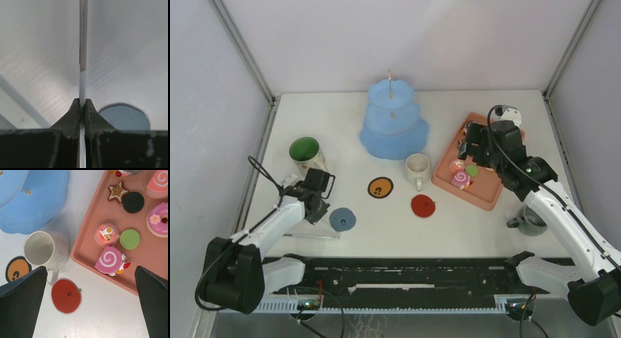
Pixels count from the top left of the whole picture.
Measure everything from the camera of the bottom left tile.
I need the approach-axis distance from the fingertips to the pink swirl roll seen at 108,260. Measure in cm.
11.0 cm
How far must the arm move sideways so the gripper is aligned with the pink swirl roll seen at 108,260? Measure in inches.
right: 1.4 in
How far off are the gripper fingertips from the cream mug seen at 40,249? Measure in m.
0.253 m
